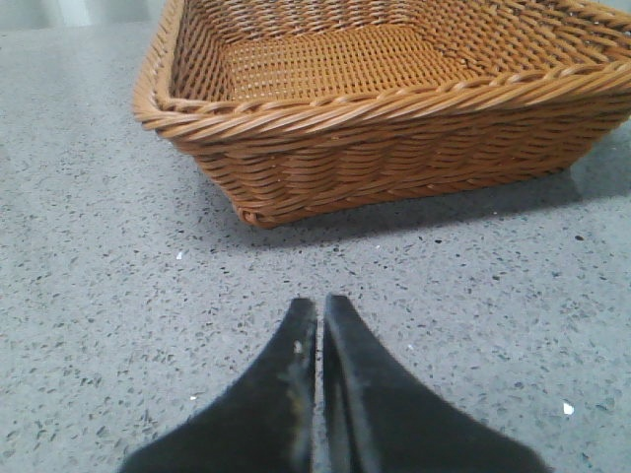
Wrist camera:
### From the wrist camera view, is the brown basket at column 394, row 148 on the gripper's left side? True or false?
false

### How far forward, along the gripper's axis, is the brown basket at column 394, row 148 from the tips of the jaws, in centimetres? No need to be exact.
Approximately 9 centimeters.

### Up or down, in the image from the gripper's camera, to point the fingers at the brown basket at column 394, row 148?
Should be up.

